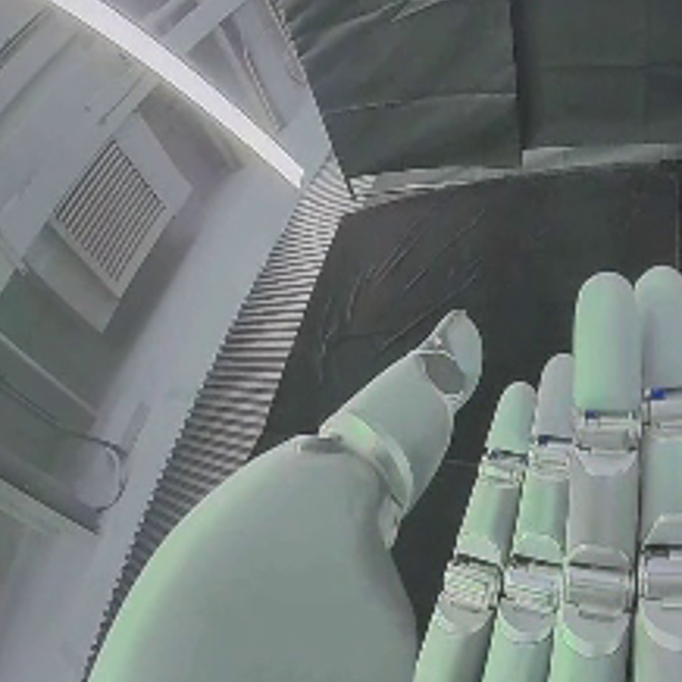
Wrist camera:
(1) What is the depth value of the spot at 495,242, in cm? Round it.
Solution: approx. 112cm
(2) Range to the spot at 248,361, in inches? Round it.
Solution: approx. 55in
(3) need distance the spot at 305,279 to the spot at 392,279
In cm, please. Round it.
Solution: approx. 37cm
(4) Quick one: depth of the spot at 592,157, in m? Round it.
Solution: approx. 1.14m
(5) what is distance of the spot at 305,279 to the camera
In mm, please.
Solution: approx. 1488mm
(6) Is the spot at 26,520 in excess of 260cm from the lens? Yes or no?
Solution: no
